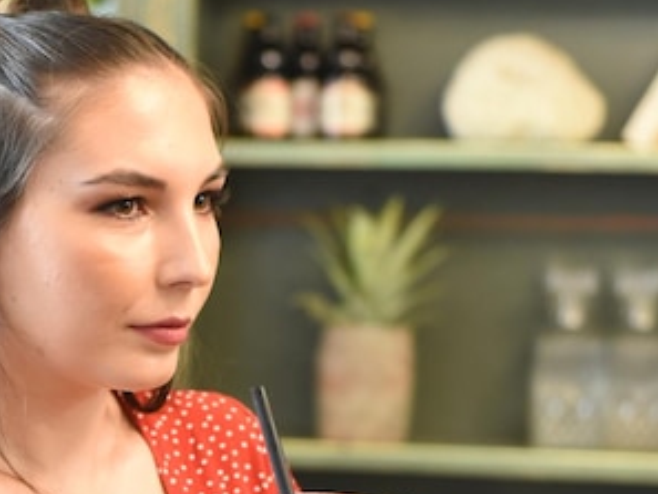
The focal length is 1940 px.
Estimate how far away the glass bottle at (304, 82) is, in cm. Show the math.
Edges: (307, 11), (307, 138)
Actual span ≈ 21.0 cm
Apparent span = 138 - 11 = 127 px
Depth = focal length * actual span / apparent span = 1940 * 21.0 / 127 = 320.8 cm
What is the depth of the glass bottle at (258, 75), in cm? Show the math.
Edges: (262, 11), (262, 139)
Actual span ≈ 21.1 cm
Apparent span = 139 - 11 = 128 px
Depth = focal length * actual span / apparent span = 1940 * 21.1 / 128 = 319.8 cm
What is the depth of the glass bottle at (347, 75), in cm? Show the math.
Edges: (352, 10), (351, 140)
Actual span ≈ 21.4 cm
Apparent span = sqrt((352 - 351)^2 + (140 - 10)^2) = 130 px
Depth = focal length * actual span / apparent span = 1940 * 21.4 / 130 = 319.4 cm
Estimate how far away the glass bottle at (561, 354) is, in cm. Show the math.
Edges: (571, 263), (564, 448)
Actual span ≈ 30.4 cm
Apparent span = sqrt((571 - 564)^2 + (448 - 263)^2) = 185 px
Depth = focal length * actual span / apparent span = 1940 * 30.4 / 185 = 318.8 cm
